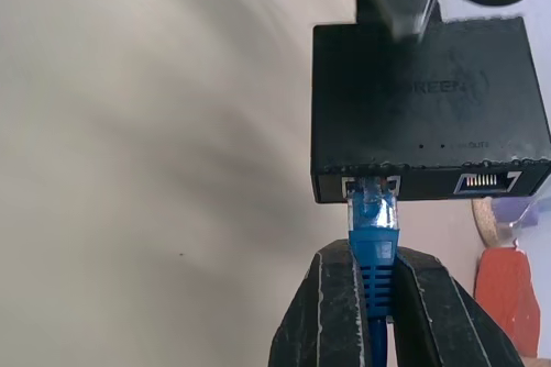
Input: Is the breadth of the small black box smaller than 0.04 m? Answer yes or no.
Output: No.
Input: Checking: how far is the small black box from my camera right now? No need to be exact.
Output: Roughly 0.11 m.
